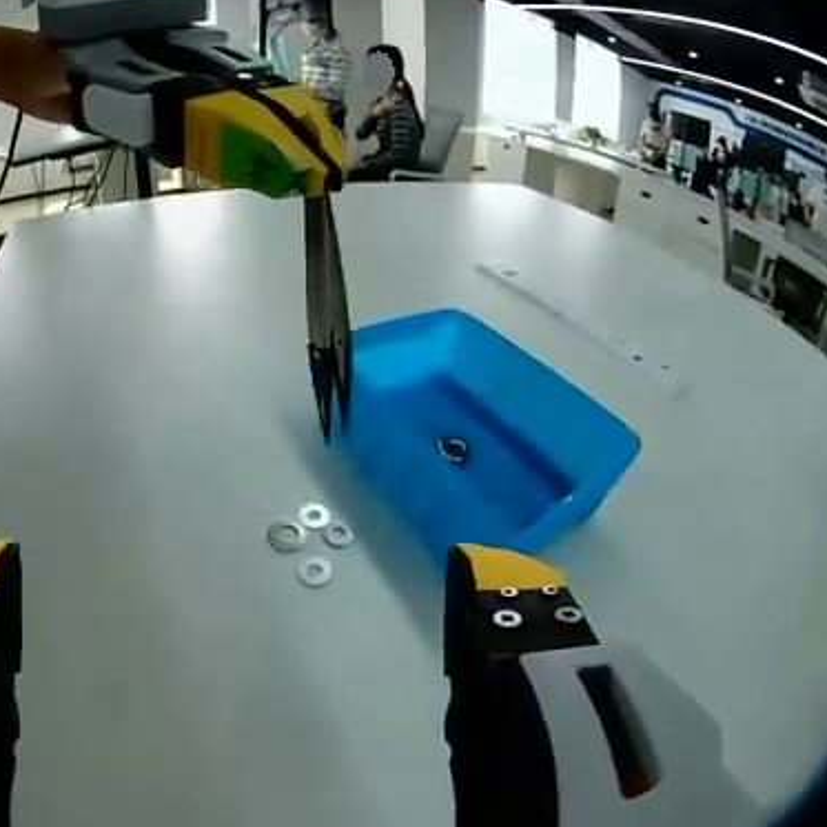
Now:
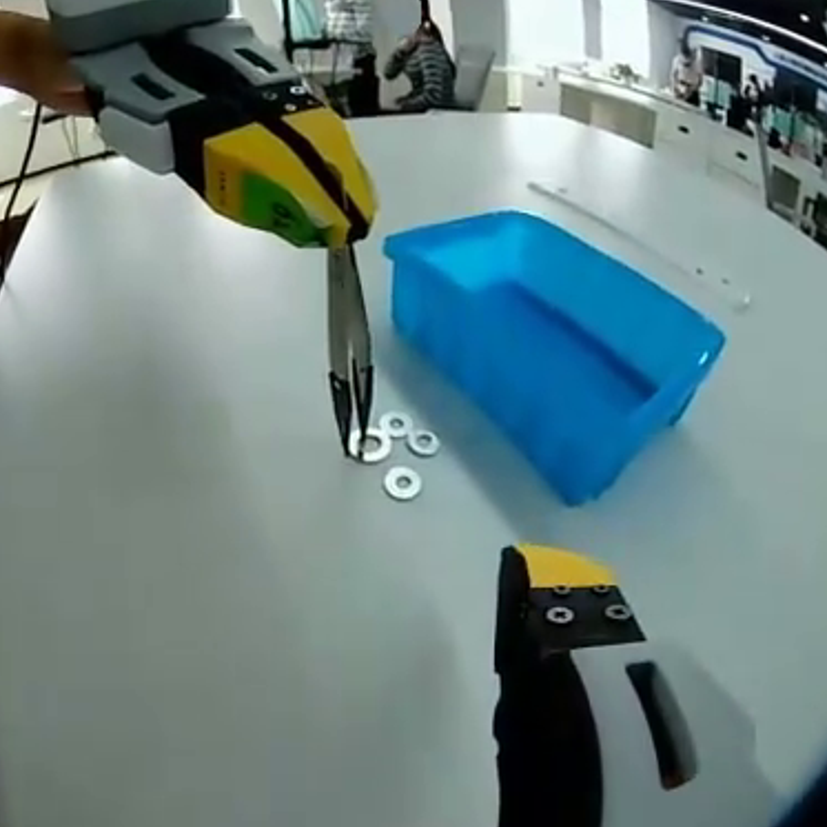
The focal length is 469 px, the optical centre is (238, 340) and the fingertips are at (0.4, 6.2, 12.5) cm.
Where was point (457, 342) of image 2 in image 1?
[378, 441]
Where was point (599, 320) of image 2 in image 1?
[522, 417]
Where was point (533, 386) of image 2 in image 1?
[448, 483]
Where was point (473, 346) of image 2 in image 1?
[393, 444]
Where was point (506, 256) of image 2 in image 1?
[437, 351]
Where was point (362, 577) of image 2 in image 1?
[274, 654]
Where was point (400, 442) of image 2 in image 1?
[315, 533]
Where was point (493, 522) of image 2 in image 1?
[396, 613]
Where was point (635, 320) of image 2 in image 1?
[555, 422]
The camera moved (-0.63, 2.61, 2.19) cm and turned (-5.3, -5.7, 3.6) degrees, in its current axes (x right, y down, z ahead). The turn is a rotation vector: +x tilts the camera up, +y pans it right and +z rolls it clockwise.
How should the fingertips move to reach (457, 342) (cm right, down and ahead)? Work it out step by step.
Same point in image 1: (378, 441)
Lens distortion: too large to triangulate
Depth ~ 20.5 cm
Right of the camera ~ 10.4 cm
Down from the camera ~ 0.1 cm
Offset = (right, down, depth) - fingertips = (10.4, 0.1, 20.5) - (0.4, 6.2, 12.5) = (10.0, -6.1, 8.0) cm
Between the fingers? no
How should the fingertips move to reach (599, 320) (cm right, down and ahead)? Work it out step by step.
Same point in image 1: (522, 417)
Lens distortion: too large to triangulate
Depth ~ 21.5 cm
Right of the camera ~ 21.2 cm
Down from the camera ~ -1.2 cm
Offset = (right, down, depth) - fingertips = (21.2, -1.2, 21.5) - (0.4, 6.2, 12.5) = (20.8, -7.4, 9.0) cm
Between the fingers? no
